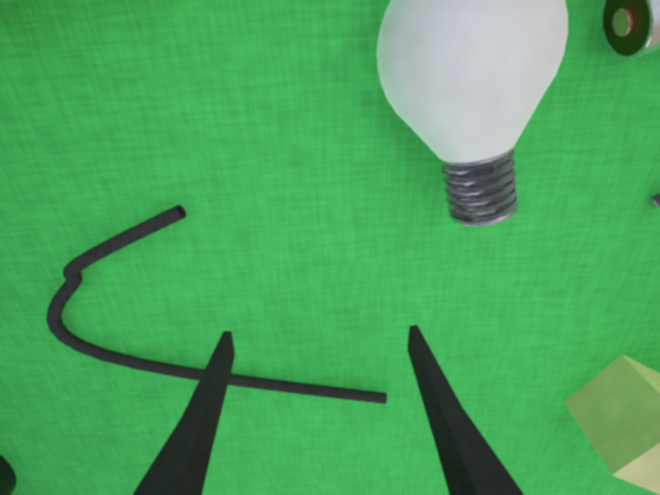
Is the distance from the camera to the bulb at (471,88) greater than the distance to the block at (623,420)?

no

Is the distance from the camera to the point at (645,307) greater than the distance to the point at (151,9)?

yes

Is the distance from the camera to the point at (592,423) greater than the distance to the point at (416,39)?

yes

